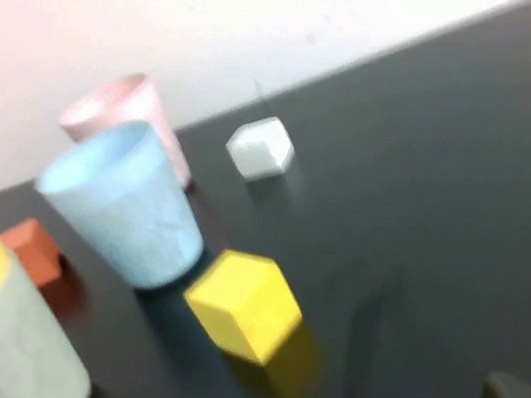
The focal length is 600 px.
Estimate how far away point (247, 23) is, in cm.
53.5
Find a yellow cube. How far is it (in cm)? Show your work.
Location: (242, 301)
Edge pixels: (208, 268), (284, 339)
Size in the image = sqrt((284 - 208)^2 + (339 - 268)^2) = 104 px
True size: about 4.8 cm
Depth = focal length * true size / size in the image = 600 * 4.8 / 104 = 27.7 cm
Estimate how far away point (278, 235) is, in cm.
34.6
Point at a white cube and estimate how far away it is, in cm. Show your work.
Location: (260, 147)
Edge pixels: (232, 157), (290, 141)
Size in the image = sqrt((290 - 232)^2 + (157 - 141)^2) = 60 px
True size: about 4.1 cm
Depth = focal length * true size / size in the image = 600 * 4.1 / 60 = 41.0 cm
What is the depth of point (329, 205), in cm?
34.8
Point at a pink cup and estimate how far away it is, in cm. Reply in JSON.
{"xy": [130, 97], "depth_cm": 42.4}
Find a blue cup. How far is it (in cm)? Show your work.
Location: (112, 185)
Edge pixels: (91, 244), (171, 167)
Size in the image = sqrt((171 - 91)^2 + (244 - 167)^2) = 111 px
True size: about 6.1 cm
Depth = focal length * true size / size in the image = 600 * 6.1 / 111 = 33.0 cm
